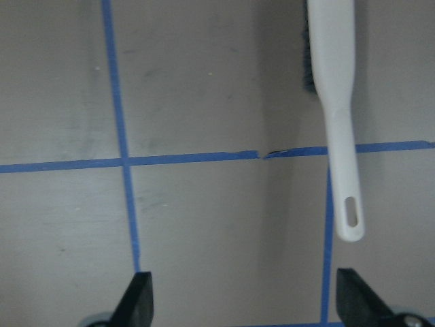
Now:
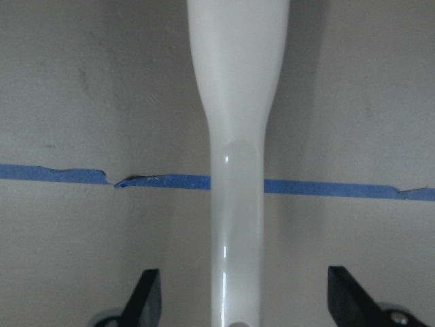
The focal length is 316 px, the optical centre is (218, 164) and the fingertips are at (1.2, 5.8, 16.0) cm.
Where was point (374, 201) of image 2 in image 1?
[414, 151]
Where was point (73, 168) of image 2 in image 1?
[241, 151]
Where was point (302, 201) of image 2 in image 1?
[371, 156]
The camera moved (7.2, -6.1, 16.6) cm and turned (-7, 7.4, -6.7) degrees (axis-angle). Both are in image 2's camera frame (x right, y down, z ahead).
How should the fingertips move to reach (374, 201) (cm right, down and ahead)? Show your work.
Match in image 1: (414, 151)
Lens distortion: small
With the camera's turn undone = (414, 151) rotated by (7, -7.4, 6.7) degrees = (365, 134)
Shift in y = 134 - 201 = -67 px
Pixels from centre = 134 - 164 = -30 px
Depth = (focal length · move down - pixels from centre · move ahead) / shift = (316 · (-6.1) - (-30) · 16.6) / (-67) = (-1927.6 - (-498)) / (-67) = -1429.6 / (-67) = 21.3 cm
Right of the camera = (x - centre x) · depth / focal length = (374 - 218) · 21.3 / 316 = 10.5 cm
Down from the camera = (y - centre y) · depth / focal length = (201 - 164) · 21.3 / 316 = 2.5 cm
From the fingertips = (right, down, depth) - fingertips = (10.5, 2.5, 21.3) - (1.2, 5.8, 16.0) = (9.3, -3.3, 5.3) cm
Would closing now pinch that exact spot? no
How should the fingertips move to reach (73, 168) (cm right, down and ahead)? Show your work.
Match in image 1: (241, 151)
Lens distortion: small
With the camera's turn undone = (241, 151) rotated by (7, -7.4, 6.7) degrees = (204, 112)
Shift in x = 204 - 73 = 131 px
Pixels from centre = 204 - 218 = -14 px
Depth = (focal length · move right - pixels from centre · move ahead) / shift = (316 · 7.2 - (-14) · 16.6) / 131 = (2275.2 - (-232.4)) / 131 = 2507.6 / 131 = 19.1 cm
Right of the camera = (x - centre x) · depth / focal length = (73 - 218) · 19.1 / 316 = -8.8 cm
Down from the camera = (y - centre y) · depth / focal length = (168 - 164) · 19.1 / 316 = 0.2 cm
From the fingertips = (right, down, depth) - fingertips = (-8.8, 0.2, 19.1) - (1.2, 5.8, 16.0) = (-10.0, -5.6, 3.1) cm
Would closing now pinch that exact spot? no
